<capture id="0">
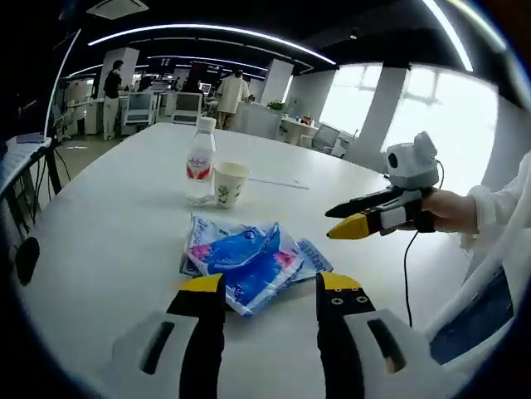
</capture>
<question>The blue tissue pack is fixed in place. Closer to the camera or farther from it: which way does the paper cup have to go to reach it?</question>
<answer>closer</answer>
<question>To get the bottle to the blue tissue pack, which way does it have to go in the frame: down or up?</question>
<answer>down</answer>
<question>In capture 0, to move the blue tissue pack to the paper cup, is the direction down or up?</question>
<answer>up</answer>
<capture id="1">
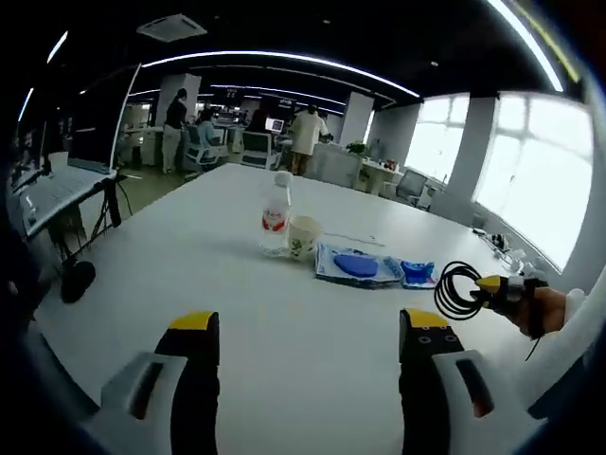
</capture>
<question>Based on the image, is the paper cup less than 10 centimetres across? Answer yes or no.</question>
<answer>Yes.</answer>
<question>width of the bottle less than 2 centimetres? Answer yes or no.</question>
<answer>No.</answer>
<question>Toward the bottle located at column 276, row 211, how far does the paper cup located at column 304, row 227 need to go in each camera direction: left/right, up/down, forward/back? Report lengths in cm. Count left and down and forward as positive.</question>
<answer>(5.0, -3.3, -5.9)</answer>
